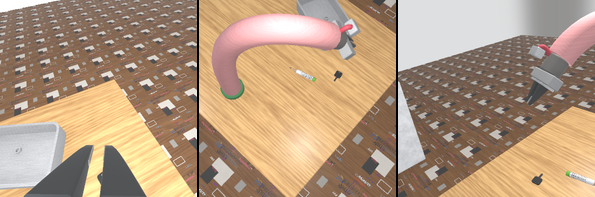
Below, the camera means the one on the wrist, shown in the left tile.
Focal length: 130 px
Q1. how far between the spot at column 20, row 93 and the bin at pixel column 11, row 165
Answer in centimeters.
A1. 137.2

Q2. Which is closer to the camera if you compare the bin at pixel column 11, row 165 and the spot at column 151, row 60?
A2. bin at pixel column 11, row 165

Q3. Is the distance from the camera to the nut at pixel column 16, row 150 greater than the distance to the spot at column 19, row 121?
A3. No

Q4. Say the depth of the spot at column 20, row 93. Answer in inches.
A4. 61.2

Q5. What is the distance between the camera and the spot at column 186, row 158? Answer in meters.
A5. 0.902

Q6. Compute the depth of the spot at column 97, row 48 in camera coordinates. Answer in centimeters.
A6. 193.0

